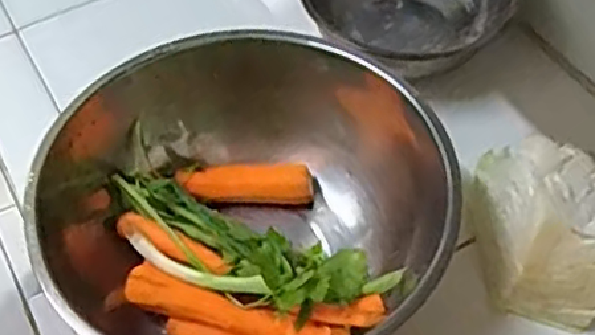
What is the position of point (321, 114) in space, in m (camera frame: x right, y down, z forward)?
(0.017, -0.039, 0.594)

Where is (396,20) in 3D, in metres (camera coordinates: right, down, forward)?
(0.091, -0.134, 0.740)

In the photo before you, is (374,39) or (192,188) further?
(374,39)

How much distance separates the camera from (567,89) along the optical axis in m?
0.781

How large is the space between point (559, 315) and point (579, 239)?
0.204ft

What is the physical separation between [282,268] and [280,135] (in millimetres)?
127

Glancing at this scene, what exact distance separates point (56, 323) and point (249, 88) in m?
1.122

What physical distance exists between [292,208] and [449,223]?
6.25 inches

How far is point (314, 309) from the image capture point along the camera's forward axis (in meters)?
0.503

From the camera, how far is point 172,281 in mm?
527

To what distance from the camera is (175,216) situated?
0.562 m

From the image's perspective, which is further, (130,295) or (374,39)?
(374,39)

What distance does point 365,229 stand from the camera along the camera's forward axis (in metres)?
0.574

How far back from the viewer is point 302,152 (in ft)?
2.002

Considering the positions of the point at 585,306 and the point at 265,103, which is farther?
the point at 265,103

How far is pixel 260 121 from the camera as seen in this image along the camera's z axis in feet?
1.960

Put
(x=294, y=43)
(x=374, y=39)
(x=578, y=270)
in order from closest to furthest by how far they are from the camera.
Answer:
(x=578, y=270) → (x=294, y=43) → (x=374, y=39)

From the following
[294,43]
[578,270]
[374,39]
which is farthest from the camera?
[374,39]

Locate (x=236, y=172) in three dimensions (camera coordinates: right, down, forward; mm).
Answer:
(-46, 4, 593)

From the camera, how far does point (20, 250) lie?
5.263ft

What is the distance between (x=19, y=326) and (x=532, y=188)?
1290 millimetres

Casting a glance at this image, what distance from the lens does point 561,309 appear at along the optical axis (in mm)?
523
